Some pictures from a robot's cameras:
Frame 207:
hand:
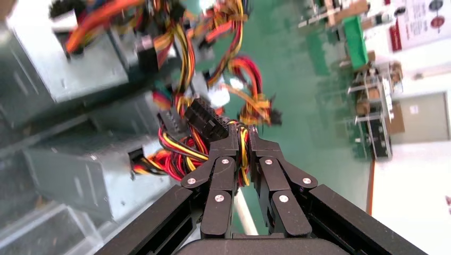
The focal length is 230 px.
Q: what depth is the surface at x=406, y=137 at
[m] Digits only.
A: 3.42
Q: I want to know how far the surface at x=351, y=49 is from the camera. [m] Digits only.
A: 2.77
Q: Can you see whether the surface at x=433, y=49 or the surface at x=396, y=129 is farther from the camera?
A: surface at x=396, y=129
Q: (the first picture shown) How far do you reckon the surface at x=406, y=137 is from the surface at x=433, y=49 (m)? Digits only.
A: 1.23
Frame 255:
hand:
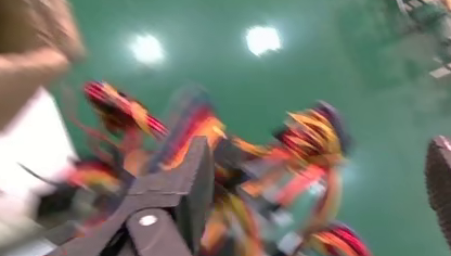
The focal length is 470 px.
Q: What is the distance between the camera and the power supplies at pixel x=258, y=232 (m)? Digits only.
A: 0.35
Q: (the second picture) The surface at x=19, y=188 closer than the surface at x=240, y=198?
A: Nope
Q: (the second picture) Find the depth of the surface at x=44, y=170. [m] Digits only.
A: 0.55
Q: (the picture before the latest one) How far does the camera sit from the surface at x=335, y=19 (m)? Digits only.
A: 2.62
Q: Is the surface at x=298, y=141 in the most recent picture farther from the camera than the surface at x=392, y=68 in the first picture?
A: Nope
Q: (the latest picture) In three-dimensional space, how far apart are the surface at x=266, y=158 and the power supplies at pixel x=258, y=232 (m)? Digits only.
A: 0.07
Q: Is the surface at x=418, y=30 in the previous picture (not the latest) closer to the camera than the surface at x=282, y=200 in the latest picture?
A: Nope
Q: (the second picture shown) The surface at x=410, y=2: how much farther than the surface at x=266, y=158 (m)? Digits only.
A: 2.23
